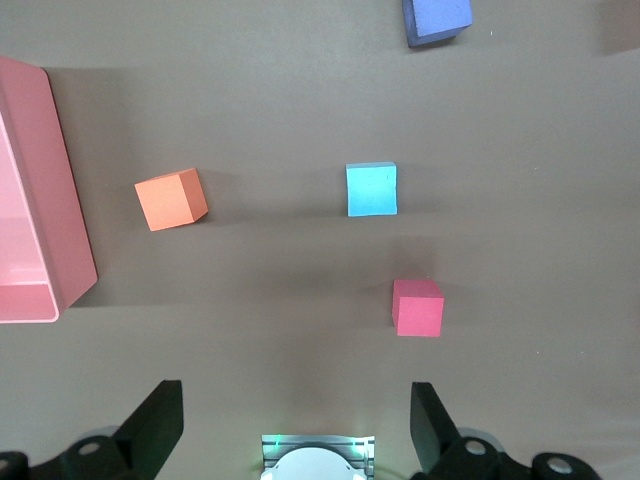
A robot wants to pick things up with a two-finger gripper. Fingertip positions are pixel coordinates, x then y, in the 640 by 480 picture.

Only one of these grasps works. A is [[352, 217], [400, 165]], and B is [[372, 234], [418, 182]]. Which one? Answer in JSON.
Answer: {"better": "A", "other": "slips"}

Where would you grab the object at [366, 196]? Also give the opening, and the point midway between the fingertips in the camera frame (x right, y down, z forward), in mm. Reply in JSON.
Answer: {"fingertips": [[339, 188], [400, 185]], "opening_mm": 78, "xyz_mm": [59, -73, 495]}

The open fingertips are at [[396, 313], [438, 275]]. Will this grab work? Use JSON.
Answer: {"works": false, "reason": "finger_hits_object"}

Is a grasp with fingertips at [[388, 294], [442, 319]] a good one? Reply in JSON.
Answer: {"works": true}

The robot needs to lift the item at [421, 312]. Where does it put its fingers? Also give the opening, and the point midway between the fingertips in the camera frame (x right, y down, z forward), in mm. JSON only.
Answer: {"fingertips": [[388, 318], [445, 292]], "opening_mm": 88, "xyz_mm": [131, 86, 546]}

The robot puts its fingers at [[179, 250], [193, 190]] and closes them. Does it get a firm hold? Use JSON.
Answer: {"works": false, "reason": "finger_hits_object"}

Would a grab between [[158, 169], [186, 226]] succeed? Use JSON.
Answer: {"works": true}

